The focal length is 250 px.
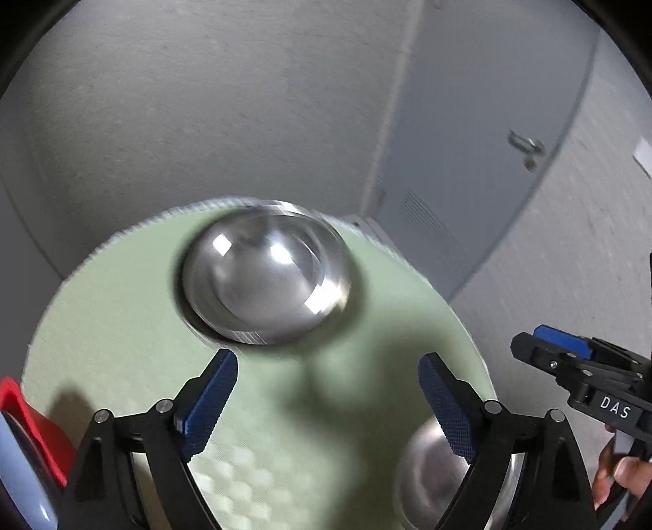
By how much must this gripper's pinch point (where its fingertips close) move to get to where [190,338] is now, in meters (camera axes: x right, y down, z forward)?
(-0.128, 0.020, 0.075)

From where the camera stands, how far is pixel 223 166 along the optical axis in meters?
1.049

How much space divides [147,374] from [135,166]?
1060 mm

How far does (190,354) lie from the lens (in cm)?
19.7

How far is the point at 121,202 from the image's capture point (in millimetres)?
829

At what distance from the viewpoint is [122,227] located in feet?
3.006

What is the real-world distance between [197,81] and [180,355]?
1030 mm

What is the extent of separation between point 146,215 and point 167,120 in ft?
1.590

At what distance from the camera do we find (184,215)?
0.996ft

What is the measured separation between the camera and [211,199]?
1.164 m

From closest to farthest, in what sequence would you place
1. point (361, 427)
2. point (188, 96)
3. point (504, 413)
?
point (504, 413) < point (361, 427) < point (188, 96)

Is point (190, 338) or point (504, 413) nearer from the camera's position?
point (504, 413)

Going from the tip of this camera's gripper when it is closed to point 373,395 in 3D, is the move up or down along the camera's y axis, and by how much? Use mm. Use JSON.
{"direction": "down", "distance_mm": 68}

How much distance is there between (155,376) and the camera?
0.177 metres

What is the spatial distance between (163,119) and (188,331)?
3.299 feet

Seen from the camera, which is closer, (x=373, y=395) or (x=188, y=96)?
(x=373, y=395)

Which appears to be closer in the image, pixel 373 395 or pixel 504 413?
pixel 504 413

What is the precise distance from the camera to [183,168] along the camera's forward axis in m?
0.939

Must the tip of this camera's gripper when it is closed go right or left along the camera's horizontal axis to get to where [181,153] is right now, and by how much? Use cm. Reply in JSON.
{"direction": "left", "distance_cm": 64.9}

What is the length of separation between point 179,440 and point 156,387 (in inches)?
6.71

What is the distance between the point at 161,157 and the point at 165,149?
3.7 cm

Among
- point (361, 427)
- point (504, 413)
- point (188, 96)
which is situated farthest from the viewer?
point (188, 96)

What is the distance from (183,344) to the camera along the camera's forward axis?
0.658ft

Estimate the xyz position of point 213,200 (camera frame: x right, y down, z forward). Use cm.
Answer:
(-59.9, -41.3, 117.3)

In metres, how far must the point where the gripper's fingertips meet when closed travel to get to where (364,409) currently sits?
0.106

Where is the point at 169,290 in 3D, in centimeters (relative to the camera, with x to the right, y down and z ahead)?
(-16.7, 1.2, 22.6)

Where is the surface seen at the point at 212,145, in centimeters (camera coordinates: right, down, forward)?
(-52.6, -60.5, 93.6)
